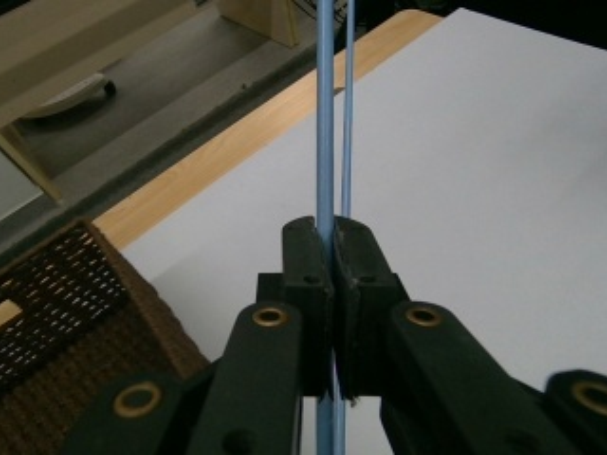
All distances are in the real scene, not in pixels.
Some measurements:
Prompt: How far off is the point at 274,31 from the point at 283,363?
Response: Roughly 187.8 centimeters in a straight line.

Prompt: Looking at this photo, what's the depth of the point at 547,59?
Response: Maybe 52.7 centimeters.

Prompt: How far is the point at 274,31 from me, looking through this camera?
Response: I'd say 173.1 centimeters.

